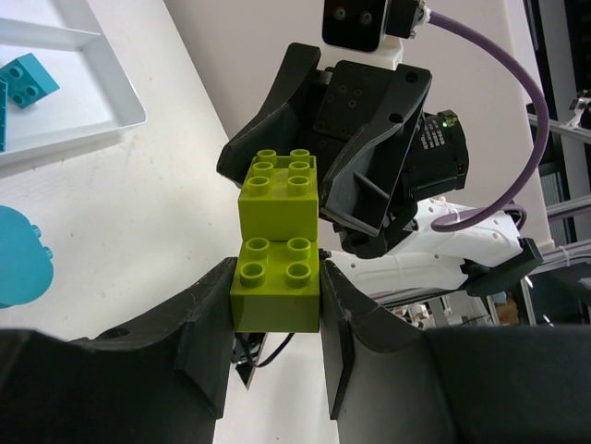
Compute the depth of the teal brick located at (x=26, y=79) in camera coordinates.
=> The teal brick located at (x=26, y=79) lies at roughly 290 millimeters from the camera.
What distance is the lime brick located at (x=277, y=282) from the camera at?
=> The lime brick located at (x=277, y=282) is at a depth of 131 millimeters.
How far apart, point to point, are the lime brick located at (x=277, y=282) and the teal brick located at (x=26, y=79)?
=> The lime brick located at (x=277, y=282) and the teal brick located at (x=26, y=79) sit about 301 millimeters from each other.
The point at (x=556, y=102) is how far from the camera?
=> The distance from the camera to the point at (x=556, y=102) is 3131 millimeters.
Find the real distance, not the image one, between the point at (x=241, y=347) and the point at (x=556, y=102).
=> The distance of the point at (x=241, y=347) from the point at (x=556, y=102) is about 3740 millimeters.
